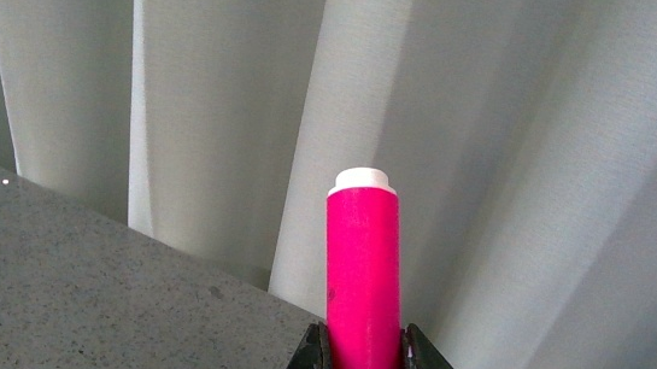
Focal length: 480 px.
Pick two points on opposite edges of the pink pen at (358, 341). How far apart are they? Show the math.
Actual span ≈ 1.3 cm
Edge pixels: (330, 341), (398, 341)
Span in the image = 398 − 330 = 68 px
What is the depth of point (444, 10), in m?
0.262
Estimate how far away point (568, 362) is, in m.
0.318
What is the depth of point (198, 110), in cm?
35.6
